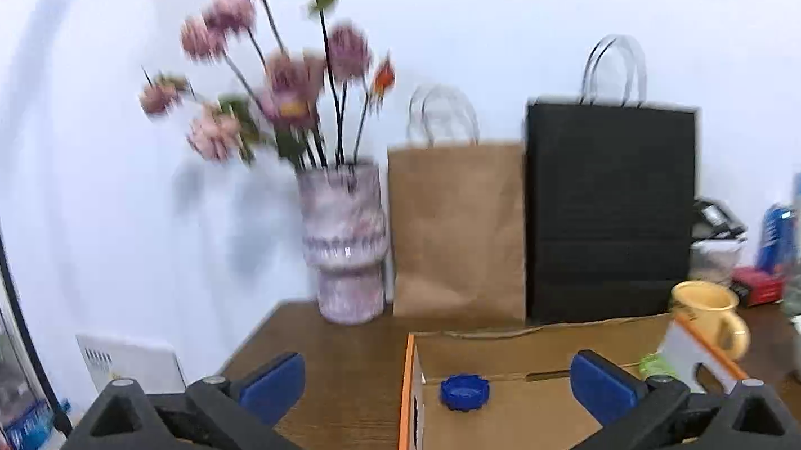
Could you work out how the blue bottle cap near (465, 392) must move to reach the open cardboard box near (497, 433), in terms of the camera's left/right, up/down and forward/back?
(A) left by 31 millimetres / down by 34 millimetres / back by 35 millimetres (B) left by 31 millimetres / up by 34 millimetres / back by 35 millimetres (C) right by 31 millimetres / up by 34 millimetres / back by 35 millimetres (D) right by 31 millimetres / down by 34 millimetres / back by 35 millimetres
(D) right by 31 millimetres / down by 34 millimetres / back by 35 millimetres

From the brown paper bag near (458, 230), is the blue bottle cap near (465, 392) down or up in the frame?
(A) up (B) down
(B) down

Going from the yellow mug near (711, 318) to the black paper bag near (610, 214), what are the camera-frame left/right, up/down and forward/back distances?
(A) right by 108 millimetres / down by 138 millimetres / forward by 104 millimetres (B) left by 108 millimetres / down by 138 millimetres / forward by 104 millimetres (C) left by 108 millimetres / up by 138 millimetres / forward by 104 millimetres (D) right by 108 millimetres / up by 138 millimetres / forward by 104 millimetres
(C) left by 108 millimetres / up by 138 millimetres / forward by 104 millimetres

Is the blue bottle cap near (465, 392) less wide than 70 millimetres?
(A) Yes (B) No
(A) Yes

